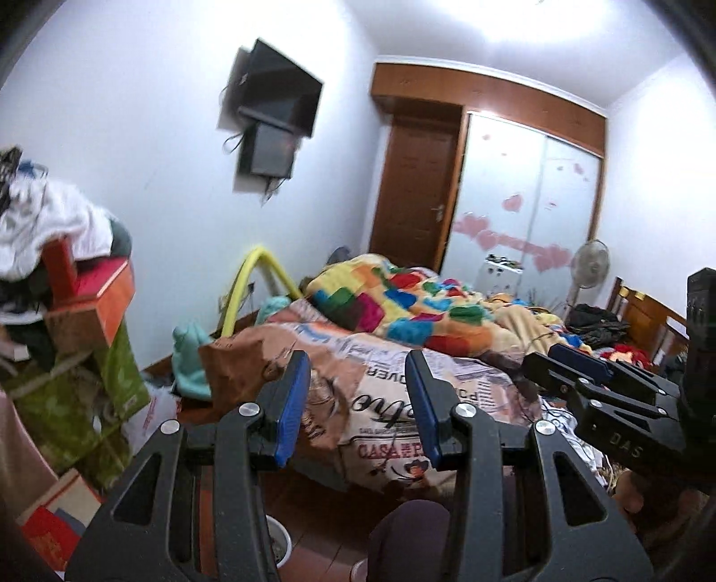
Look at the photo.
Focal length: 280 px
Query: distance from camera to pixel column 384, row 67? A rough figure will do.
Result: 86 inches
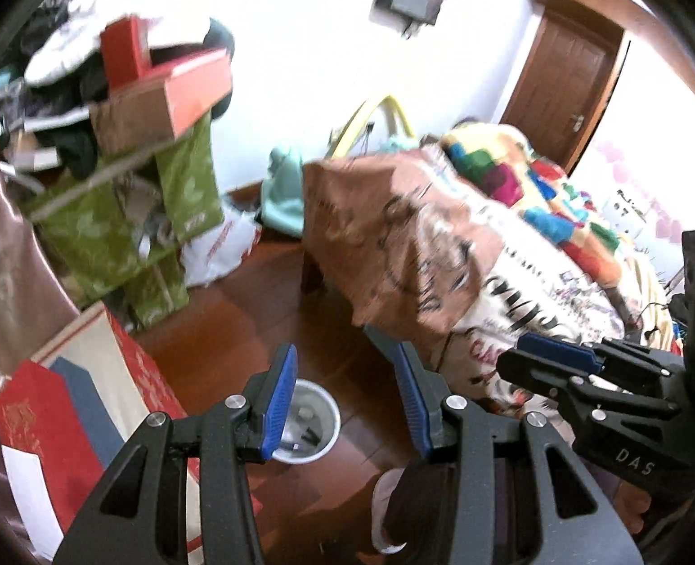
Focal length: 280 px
Query: distance from camera to pixel column 119, row 275? A rough figure will do.
Result: 18 inches
